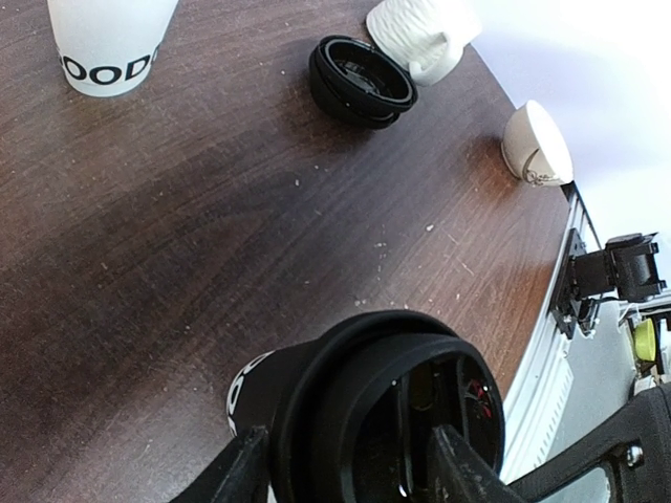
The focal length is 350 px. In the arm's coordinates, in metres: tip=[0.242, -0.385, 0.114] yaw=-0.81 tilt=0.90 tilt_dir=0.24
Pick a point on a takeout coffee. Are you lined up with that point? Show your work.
Takeout coffee: at (316, 410)
Where the gripper would land if lowered vertically: (245, 408)
Gap right in the image ≈ -0.009 m (as if seen from straight overhead; perspective puts the point's pixel right of the landing spot)
Gap up in the image ≈ 0.010 m
Image right, in the arm's axes = (cos(yaw), sin(yaw)) = (cos(-0.81), sin(-0.81)) = (0.689, -0.724)
Image up, in the arm's axes = (-sin(yaw), cos(yaw)) = (0.724, 0.689)
Move = gap right * image right + gap up * image up = -0.009 * (0.689, -0.724) + 0.010 * (0.724, 0.689) = (0.001, 0.013) m
New position = tip + move = (0.242, -0.385) + (0.001, 0.013) = (0.243, -0.372) m
Length of the move = sqrt(0.001^2 + 0.013^2) = 0.013 m
Lined up (within 0.02 m)? 0.013 < 0.02, so yes
